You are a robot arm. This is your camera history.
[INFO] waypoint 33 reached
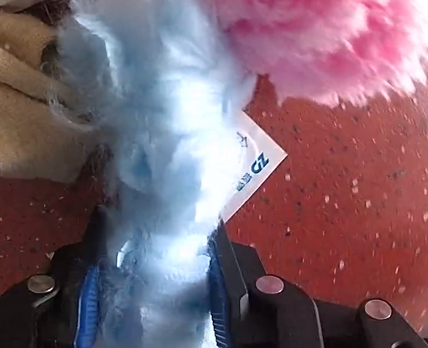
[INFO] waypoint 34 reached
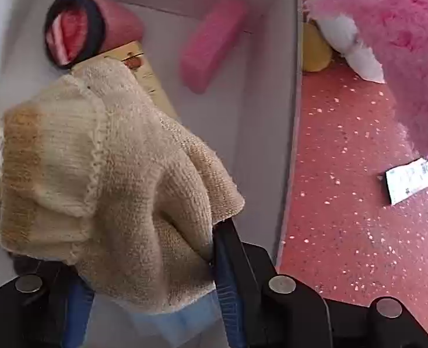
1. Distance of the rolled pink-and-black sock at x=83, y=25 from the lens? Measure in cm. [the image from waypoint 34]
22.2
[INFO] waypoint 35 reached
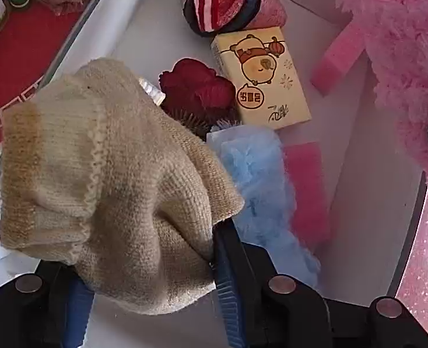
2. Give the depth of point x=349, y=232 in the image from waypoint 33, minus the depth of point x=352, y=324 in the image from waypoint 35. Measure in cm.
7.6
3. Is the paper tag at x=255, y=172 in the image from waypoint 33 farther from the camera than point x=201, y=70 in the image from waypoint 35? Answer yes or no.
no
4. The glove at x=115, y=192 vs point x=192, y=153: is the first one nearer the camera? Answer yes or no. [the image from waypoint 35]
yes
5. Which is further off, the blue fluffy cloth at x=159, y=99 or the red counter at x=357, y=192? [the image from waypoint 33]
red counter
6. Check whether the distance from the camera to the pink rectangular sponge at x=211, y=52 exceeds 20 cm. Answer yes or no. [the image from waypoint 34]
yes
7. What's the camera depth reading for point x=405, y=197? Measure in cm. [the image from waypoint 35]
19.5
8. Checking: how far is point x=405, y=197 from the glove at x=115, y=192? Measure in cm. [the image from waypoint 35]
18.3
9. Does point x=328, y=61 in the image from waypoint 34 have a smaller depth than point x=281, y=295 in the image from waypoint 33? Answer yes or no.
no
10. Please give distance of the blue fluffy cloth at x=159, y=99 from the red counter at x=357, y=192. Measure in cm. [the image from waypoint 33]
11.1
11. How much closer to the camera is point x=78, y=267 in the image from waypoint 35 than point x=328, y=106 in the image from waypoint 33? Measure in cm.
6.3
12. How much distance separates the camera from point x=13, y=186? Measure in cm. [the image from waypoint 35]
6.3
